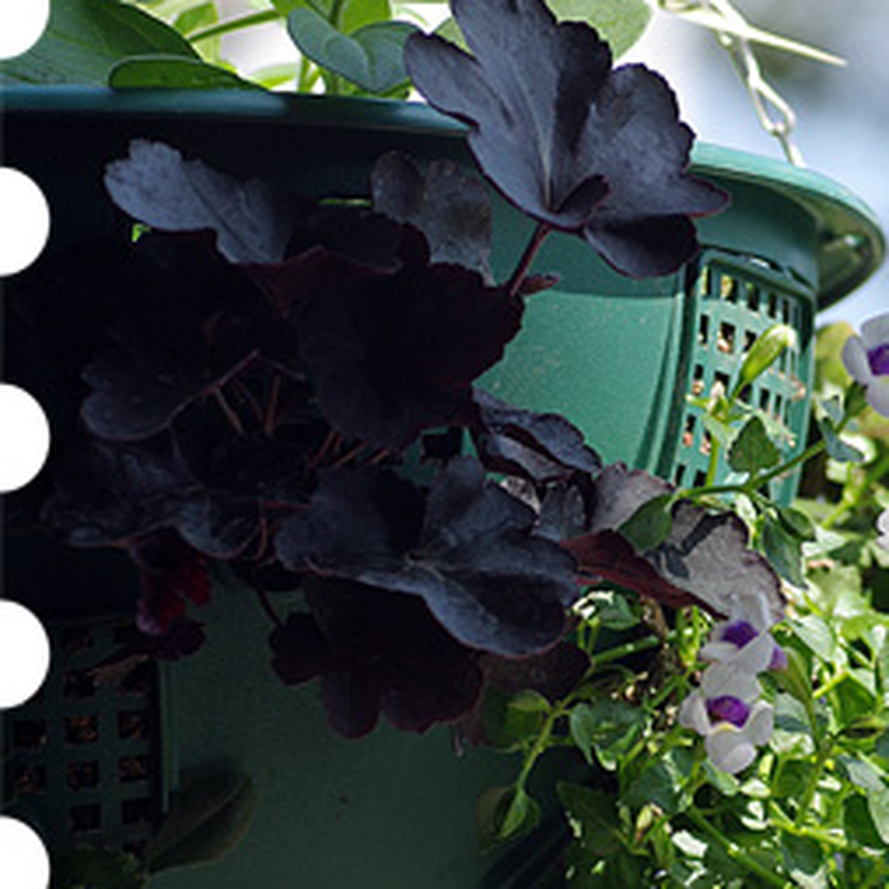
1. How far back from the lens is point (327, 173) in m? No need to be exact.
0.87 metres
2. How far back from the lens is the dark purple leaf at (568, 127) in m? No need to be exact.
0.87 metres
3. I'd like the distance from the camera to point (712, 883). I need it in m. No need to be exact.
0.91 metres
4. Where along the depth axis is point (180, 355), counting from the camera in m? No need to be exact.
0.84 metres
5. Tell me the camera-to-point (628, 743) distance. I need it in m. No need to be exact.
0.90 metres
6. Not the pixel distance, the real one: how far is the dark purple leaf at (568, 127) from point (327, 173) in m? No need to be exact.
0.06 metres
